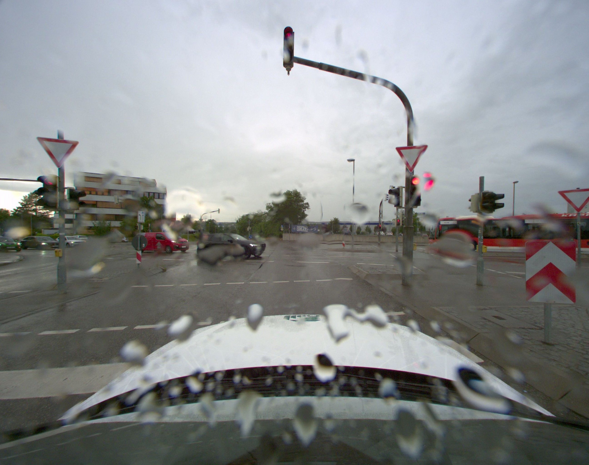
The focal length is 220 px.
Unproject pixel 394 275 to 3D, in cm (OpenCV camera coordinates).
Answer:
(326, 147, 746)

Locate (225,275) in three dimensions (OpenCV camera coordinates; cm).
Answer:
(-270, 162, 809)

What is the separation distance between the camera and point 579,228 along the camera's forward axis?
17451 mm

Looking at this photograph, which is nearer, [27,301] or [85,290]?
[27,301]

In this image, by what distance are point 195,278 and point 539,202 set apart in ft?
39.8

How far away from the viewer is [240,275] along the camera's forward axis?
8163mm

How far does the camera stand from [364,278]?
7.25m

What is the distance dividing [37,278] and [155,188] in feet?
203

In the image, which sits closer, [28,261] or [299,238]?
[28,261]

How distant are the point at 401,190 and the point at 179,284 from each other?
7.11 m

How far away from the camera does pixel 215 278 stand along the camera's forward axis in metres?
7.70

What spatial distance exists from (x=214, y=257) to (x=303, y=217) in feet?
119

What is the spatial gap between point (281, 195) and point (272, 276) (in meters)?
47.7

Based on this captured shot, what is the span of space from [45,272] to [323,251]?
15539mm

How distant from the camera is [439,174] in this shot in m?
6.05

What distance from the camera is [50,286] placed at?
6.49 meters

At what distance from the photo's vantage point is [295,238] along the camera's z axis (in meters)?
44.7

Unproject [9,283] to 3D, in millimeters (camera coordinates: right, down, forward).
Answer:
(-9777, 1755, 7454)

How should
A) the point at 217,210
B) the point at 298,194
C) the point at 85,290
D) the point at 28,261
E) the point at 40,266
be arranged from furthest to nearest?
the point at 298,194
the point at 217,210
the point at 28,261
the point at 40,266
the point at 85,290

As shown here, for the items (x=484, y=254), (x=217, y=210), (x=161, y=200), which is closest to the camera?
(x=484, y=254)

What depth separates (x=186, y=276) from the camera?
8.20 m

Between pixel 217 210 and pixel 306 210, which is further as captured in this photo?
pixel 306 210

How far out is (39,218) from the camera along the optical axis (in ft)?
255
